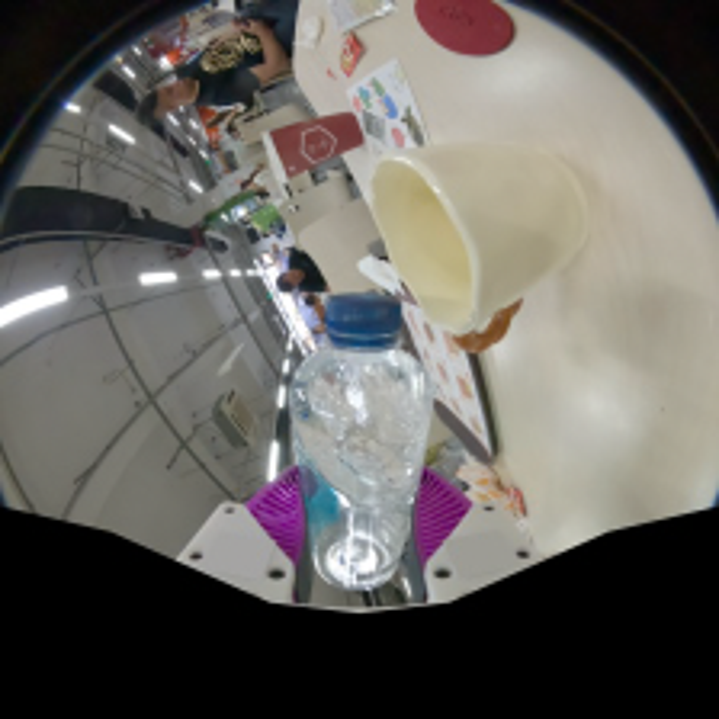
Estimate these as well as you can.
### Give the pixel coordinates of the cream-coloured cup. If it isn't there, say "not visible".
(x=476, y=226)

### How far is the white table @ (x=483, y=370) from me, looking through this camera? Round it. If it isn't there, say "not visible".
0.4 m.

